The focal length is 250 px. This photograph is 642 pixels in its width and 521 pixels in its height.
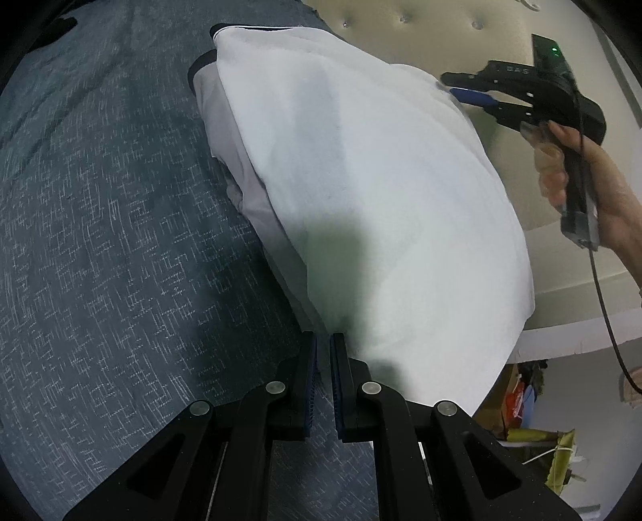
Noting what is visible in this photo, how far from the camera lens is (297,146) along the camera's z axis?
13.2 centimetres

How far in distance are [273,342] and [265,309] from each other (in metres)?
0.028

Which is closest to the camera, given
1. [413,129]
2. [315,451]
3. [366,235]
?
[366,235]

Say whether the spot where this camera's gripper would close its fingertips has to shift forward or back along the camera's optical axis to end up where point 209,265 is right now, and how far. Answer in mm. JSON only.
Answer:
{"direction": "forward", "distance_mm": 55}

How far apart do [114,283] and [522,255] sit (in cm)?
36.1

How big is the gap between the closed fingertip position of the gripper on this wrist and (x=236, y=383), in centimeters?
9.7

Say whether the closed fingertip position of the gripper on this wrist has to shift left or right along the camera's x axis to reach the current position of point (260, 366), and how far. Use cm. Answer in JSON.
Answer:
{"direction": "left", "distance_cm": 4.9}

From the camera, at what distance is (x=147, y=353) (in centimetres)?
14.6

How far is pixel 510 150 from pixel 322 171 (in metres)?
0.364

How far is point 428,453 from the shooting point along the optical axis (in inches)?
2.11

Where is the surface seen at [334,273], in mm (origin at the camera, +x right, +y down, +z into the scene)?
(7, 1, 126)

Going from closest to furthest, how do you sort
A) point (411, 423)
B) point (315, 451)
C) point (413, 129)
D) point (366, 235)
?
point (411, 423), point (366, 235), point (413, 129), point (315, 451)

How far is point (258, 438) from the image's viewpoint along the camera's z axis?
1.99 inches

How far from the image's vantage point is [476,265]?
148 mm

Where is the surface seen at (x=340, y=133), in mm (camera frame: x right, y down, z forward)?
(12, -80, 127)

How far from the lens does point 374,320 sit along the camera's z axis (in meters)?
0.124

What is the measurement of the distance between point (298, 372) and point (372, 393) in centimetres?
3.0

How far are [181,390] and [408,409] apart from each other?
0.169m

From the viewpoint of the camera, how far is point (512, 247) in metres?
0.168

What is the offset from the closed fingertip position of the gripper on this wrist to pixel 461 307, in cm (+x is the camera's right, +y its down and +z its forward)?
(9.2, -1.0, 1.0)

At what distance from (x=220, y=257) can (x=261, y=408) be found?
15.2cm

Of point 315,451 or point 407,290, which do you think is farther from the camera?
point 315,451

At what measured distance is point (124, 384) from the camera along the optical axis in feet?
0.421

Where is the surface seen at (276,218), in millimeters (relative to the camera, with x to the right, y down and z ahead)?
(-27, -31, 144)

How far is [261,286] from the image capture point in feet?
0.659

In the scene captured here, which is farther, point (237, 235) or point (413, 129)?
point (237, 235)

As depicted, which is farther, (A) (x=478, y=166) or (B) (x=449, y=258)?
(A) (x=478, y=166)
